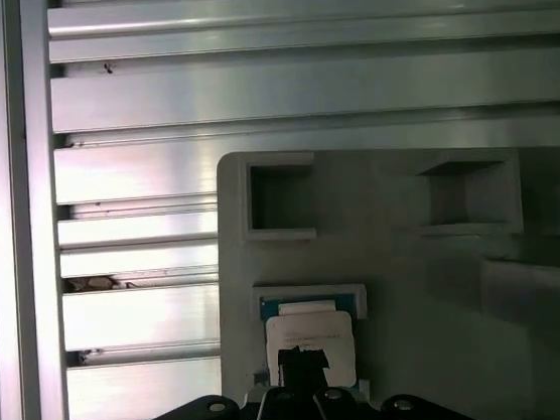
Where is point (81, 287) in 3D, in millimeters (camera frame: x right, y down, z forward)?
(-109, 43, 217)

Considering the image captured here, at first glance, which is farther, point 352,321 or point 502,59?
point 502,59

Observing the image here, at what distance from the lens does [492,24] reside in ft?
0.750

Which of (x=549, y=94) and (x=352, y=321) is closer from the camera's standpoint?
(x=352, y=321)

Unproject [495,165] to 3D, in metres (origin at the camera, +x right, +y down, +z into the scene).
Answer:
(0.102, -0.021, 0.188)

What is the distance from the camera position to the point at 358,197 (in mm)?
215

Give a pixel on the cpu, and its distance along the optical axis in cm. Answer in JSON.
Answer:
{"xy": [306, 331], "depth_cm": 19.6}

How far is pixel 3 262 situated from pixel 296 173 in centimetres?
16.5

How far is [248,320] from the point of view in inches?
8.20

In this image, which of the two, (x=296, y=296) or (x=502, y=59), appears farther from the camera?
(x=502, y=59)

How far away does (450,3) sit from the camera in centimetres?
22.9

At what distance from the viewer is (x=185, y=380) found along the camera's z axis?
213 millimetres

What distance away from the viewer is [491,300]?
0.690 ft

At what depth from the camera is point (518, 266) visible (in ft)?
0.616

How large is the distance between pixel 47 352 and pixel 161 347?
6.1 centimetres

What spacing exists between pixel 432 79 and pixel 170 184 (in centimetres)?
15.8

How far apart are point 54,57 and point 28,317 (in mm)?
144

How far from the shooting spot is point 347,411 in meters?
0.104
